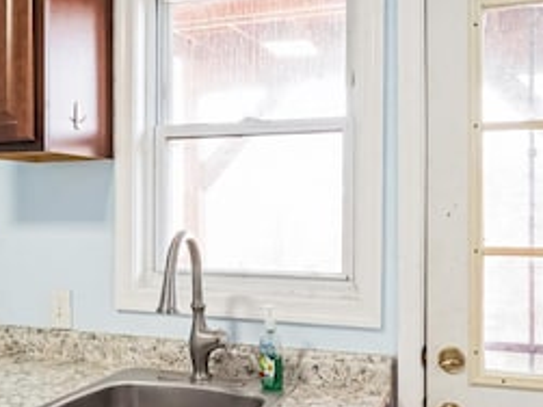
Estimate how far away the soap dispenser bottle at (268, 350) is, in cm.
157.7
